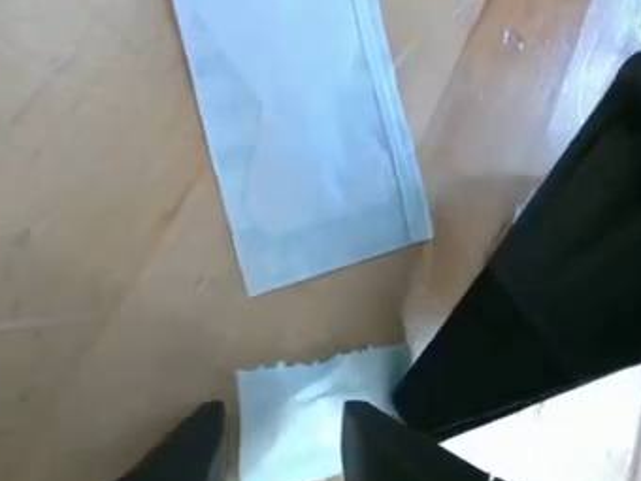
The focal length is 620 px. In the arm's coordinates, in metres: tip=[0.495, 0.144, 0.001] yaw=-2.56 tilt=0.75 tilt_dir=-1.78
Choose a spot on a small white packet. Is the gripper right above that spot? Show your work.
Small white packet: at (302, 419)
Spot straight below the gripper: (267, 435)
Error right in the picture ~ 0.009 m
Error up in the picture ~ 0.003 m
Picture right, in the arm's axes = (cos(yaw), sin(yaw)) = (cos(-2.56), sin(-2.56)) = (-0.836, -0.549)
Picture up, in the arm's axes = (-sin(yaw), cos(yaw)) = (0.549, -0.836)
Move = error right * picture right + error up * picture up = 0.009 * (-0.836, -0.549) + 0.003 * (0.549, -0.836) = (-0.006, -0.007) m
Target = tip + move = (0.495, 0.144) + (-0.006, -0.007) = (0.489, 0.137) m
Length of the move = sqrt((-0.006)**2 + (-0.007)**2) = 0.009 m
Lined up (within 0.02 m)? 0.009 < 0.02, so yes
